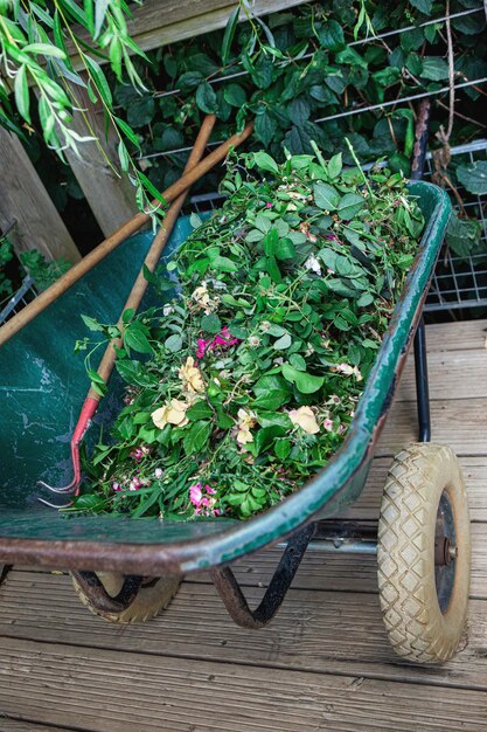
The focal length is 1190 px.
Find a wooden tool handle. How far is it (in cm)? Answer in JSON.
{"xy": [153, 255], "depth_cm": 242.7}
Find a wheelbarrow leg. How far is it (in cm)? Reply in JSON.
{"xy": [422, 384], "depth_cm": 246.5}
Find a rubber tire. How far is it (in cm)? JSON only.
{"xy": [417, 553], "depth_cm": 193.4}
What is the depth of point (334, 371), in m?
2.033
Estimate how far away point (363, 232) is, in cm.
215.3
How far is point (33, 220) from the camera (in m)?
2.927
